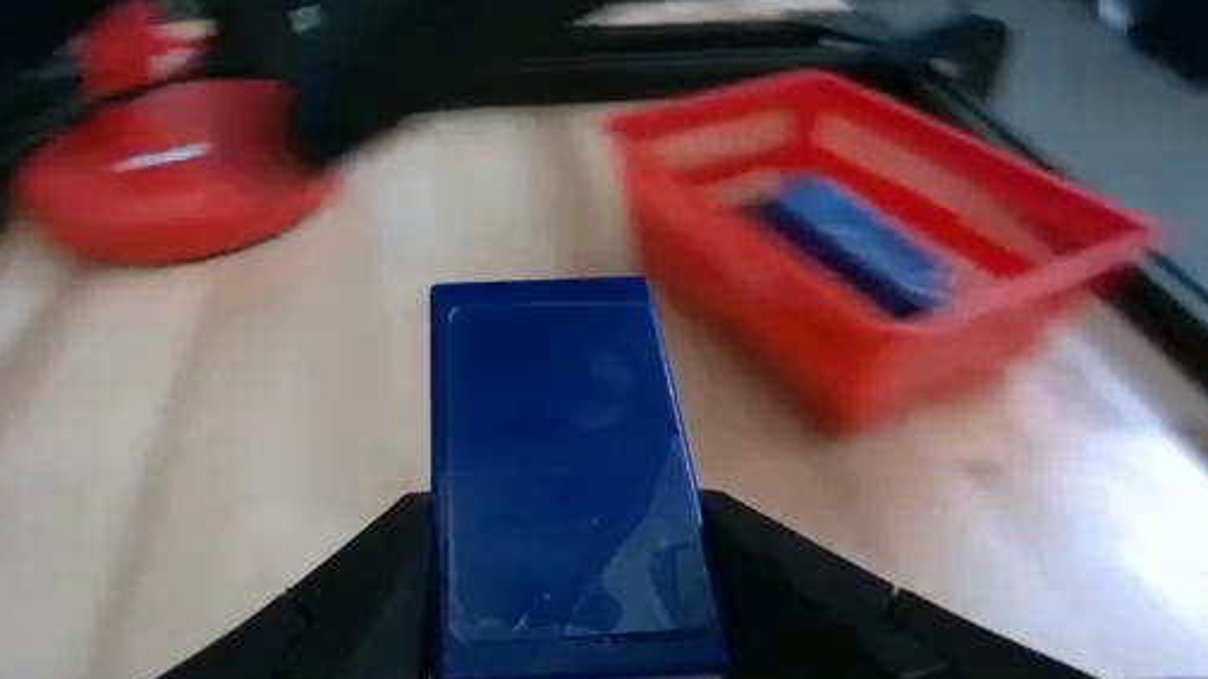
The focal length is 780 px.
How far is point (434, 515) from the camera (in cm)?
9.6
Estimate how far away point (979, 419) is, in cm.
25.6
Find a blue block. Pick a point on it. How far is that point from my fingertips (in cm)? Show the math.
Where the fingertips would meet: at (582, 535), depth ≈ 10.9 cm
Blue block: at (577, 620), depth ≈ 8.8 cm
Ahead = object depth − fingertip depth = 8.8 − 10.9 = -2.1 cm
Right of the fingertips ≈ -0.3 cm
Down from the fingertips ≈ 0.6 cm
Straight-line distance = √(ahead² + right² + down²) = √((-2.1)² + (-0.3)² + 0.6²) = 2.2 cm
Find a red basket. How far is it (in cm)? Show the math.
Location: (1029, 240)
Opposite edges: (620, 149), (1034, 346)
Size in the image = √((1034 − 620)² + (346 − 149)²) = 458 px
Physical size ≈ 15.6 cm
Depth = focal length × physical size / size in the image = 780 × 15.6 / 458 = 26.6 cm
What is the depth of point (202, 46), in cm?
39.3
